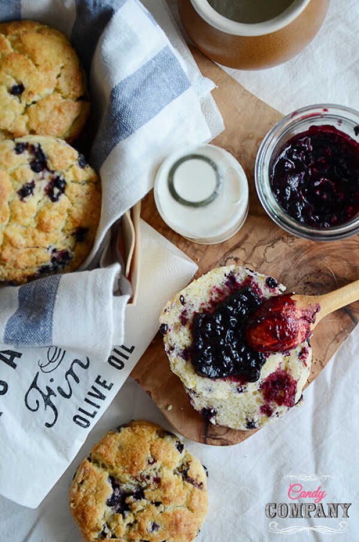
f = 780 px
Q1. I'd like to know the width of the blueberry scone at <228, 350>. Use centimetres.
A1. 8.1

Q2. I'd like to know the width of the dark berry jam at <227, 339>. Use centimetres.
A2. 3.8

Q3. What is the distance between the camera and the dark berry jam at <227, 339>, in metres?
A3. 0.392

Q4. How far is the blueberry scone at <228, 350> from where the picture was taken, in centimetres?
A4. 39.2

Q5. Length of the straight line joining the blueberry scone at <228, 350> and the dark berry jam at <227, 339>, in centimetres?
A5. 0.6

